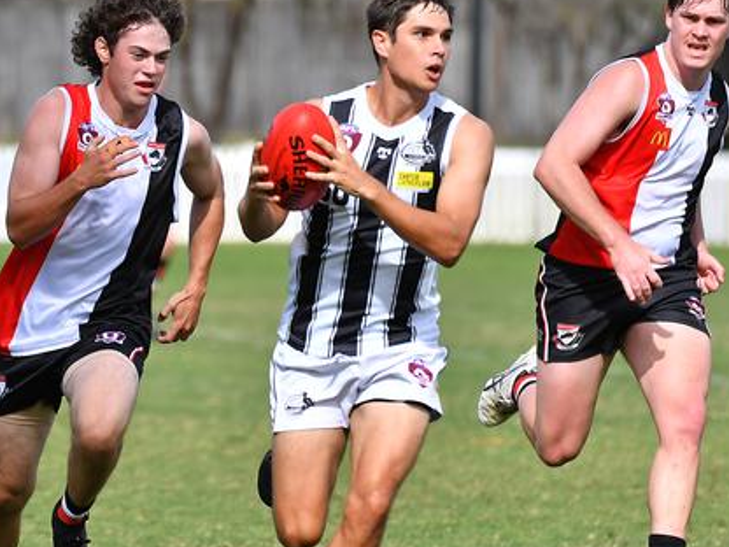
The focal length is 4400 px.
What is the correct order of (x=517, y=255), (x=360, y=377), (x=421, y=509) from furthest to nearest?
(x=517, y=255), (x=421, y=509), (x=360, y=377)

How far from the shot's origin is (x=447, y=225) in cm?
1383

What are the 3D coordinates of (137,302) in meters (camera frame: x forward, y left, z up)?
(15.21, 0.79, -0.10)

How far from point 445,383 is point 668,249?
13.6 m

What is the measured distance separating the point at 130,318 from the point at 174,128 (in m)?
0.69

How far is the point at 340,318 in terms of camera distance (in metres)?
14.5

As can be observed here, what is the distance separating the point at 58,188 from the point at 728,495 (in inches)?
270

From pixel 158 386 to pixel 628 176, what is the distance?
1418cm

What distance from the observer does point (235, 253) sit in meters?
59.4

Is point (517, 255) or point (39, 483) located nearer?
point (39, 483)

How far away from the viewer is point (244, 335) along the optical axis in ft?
120

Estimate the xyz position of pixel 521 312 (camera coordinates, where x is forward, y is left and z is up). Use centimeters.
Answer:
(4038, -144, -36)

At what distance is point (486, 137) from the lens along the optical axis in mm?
14439

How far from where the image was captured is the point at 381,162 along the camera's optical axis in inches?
568

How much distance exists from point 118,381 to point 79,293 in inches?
21.4

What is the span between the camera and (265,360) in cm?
3293

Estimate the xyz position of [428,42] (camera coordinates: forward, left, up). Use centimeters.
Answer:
(1439, -21, 75)

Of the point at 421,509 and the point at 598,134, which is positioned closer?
the point at 598,134

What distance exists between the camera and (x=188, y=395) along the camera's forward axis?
28.6 metres

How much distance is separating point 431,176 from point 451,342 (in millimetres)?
20482

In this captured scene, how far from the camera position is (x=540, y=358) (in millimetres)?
16531

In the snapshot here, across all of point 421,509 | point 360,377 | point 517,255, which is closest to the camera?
point 360,377
